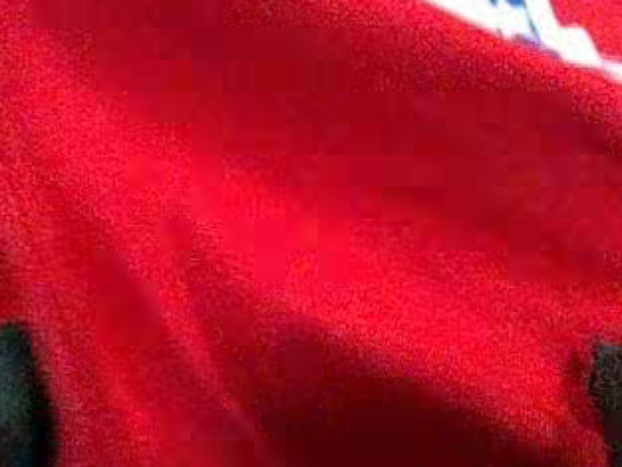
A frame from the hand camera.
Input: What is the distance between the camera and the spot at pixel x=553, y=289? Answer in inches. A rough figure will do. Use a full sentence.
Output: The spot at pixel x=553, y=289 lies at roughly 4 in from the camera.
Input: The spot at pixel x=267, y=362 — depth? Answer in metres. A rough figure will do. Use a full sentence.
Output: In camera coordinates, the spot at pixel x=267, y=362 has a depth of 0.09 m.
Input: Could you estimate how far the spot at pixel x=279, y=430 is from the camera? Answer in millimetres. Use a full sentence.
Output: From the viewpoint of this photo, the spot at pixel x=279, y=430 is 96 mm away.
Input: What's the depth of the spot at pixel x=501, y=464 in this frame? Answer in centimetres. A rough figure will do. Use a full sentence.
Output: From where the picture was taken, the spot at pixel x=501, y=464 is about 10 cm away.
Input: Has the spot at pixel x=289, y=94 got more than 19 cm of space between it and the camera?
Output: no
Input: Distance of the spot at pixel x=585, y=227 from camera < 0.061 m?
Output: no
